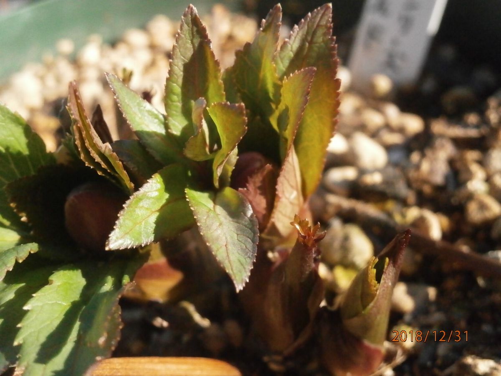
What's the minimum gripper opening that fits around the small pebble at x=346, y=245? Measure in mm. Roughly is fine. Answer: 8
What does the unfurling leaf at x=321, y=90 measure across? Measure in mm. Roughly is fine. Answer: 9
Planning a pinch grasp on the flower bud at x=92, y=213: how wide is it? Measure in mm. Roughly is fine. Answer: 11
Quick one: the flower bud at x=92, y=213 or the small pebble at x=346, y=245, which is farther out from the camera? Answer: small pebble
